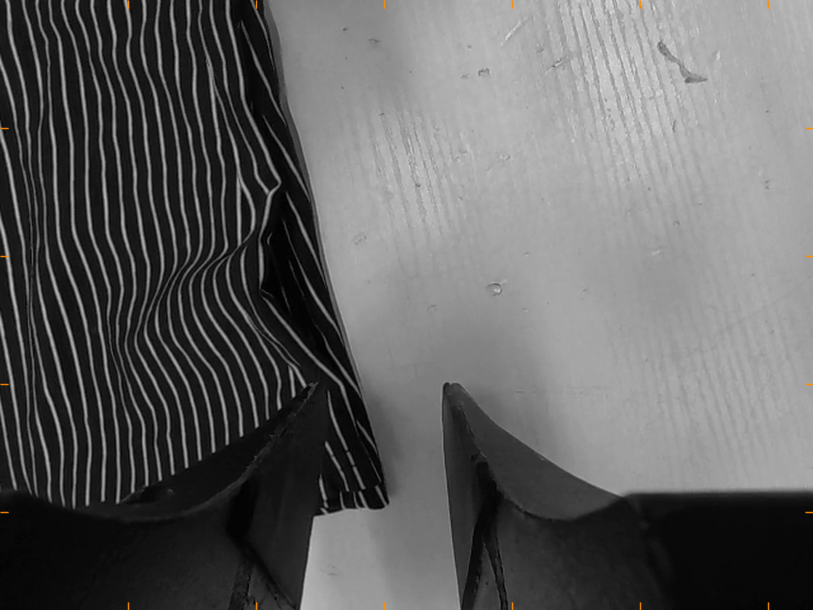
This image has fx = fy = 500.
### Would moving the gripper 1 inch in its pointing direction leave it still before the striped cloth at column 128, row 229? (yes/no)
Yes

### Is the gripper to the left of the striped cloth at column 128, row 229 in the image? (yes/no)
No

